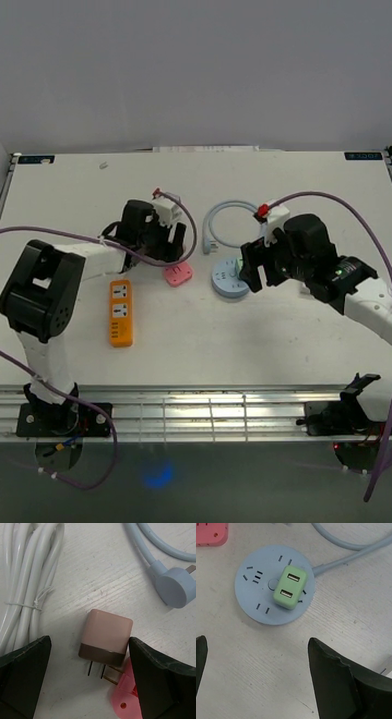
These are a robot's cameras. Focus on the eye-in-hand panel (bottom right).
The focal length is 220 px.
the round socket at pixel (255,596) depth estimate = 0.271 m
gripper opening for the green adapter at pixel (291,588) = 0.025 m
